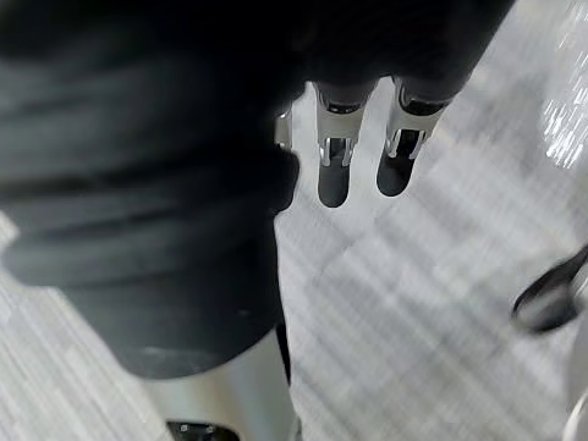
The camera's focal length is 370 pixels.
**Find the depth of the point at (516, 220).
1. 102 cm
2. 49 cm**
2

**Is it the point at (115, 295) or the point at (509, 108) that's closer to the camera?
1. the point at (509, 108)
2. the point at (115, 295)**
2

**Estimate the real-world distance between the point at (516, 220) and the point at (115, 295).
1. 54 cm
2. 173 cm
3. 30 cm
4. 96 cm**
1

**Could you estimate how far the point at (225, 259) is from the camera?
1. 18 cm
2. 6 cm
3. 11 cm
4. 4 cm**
2

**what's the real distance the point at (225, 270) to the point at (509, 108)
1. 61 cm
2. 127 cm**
1

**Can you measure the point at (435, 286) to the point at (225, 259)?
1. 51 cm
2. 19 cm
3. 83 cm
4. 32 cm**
1

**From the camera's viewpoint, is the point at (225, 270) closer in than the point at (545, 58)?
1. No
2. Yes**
2

